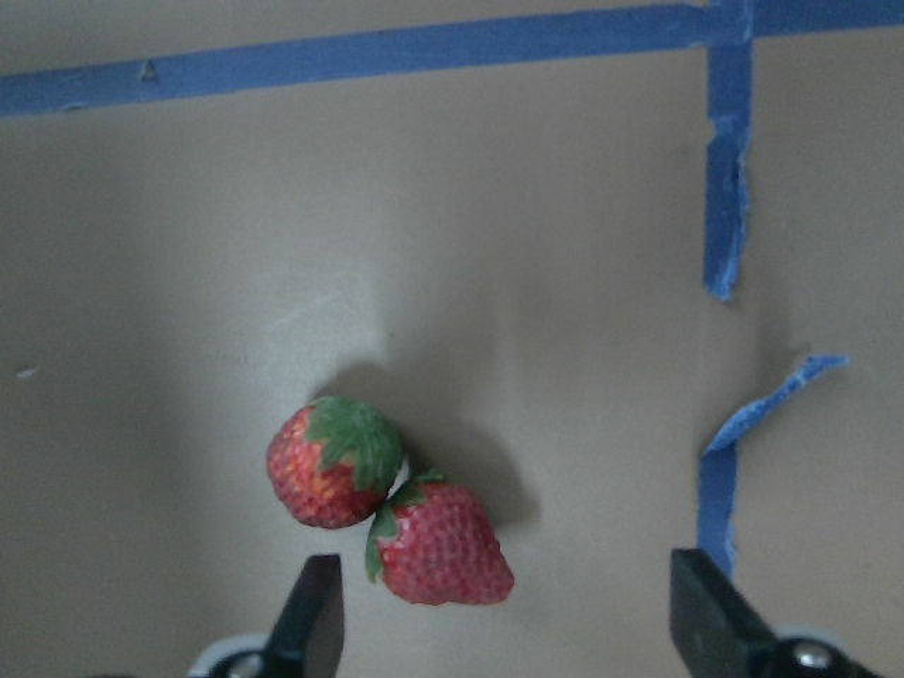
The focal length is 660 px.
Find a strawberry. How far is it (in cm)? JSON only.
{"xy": [334, 458], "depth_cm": 15.1}
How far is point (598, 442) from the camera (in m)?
0.173
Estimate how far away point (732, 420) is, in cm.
16.8
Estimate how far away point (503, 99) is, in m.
0.154
